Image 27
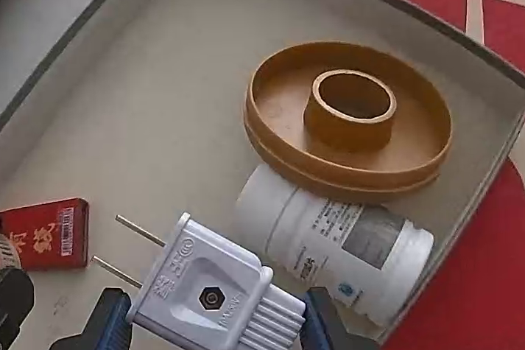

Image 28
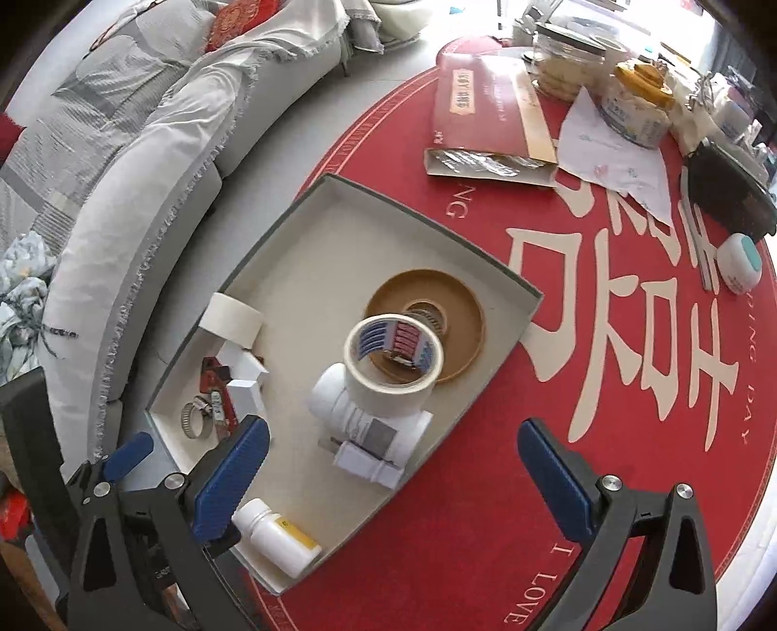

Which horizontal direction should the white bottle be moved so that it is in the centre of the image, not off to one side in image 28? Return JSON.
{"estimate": "right"}

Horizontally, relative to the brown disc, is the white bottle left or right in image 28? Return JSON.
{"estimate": "left"}

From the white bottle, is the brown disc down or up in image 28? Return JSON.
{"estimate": "up"}

